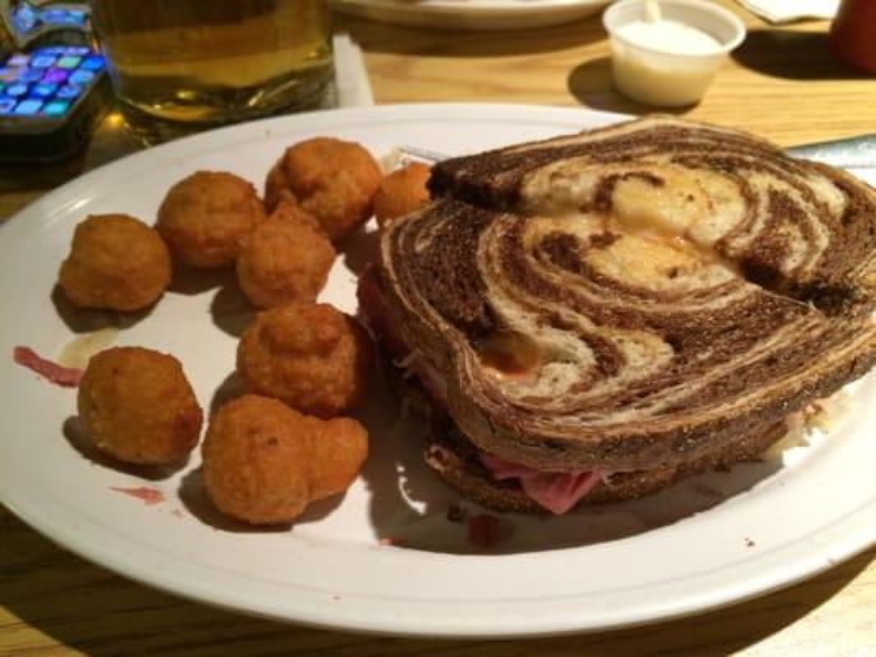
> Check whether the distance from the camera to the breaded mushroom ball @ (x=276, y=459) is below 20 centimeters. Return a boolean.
false
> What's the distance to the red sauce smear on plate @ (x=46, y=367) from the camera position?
Measured from the camera, the red sauce smear on plate @ (x=46, y=367) is 41.8 centimeters away.
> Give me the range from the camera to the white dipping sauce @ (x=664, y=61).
The white dipping sauce @ (x=664, y=61) sits 58.5 centimeters from the camera.
